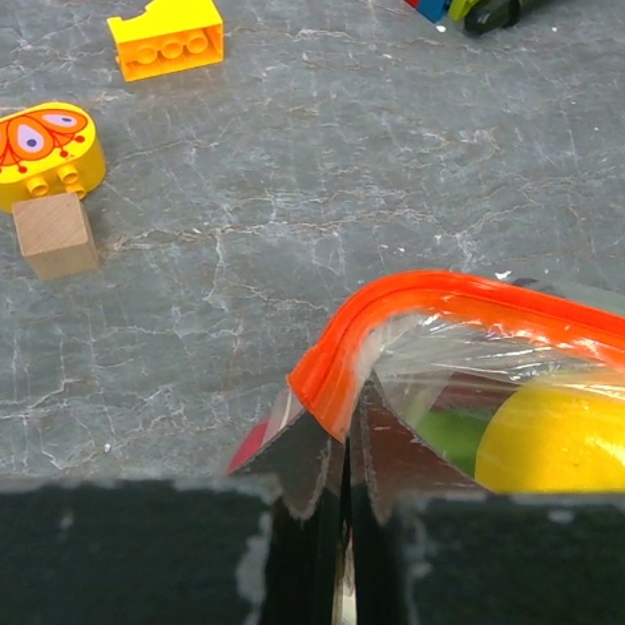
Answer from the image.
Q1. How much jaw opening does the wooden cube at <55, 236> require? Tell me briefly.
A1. 3.3 centimetres

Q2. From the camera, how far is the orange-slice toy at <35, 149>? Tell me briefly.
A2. Around 28.9 centimetres.

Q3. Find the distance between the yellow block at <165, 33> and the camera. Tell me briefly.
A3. Estimated at 33.5 centimetres.

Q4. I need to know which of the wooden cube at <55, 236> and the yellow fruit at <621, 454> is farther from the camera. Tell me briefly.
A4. Farther: the wooden cube

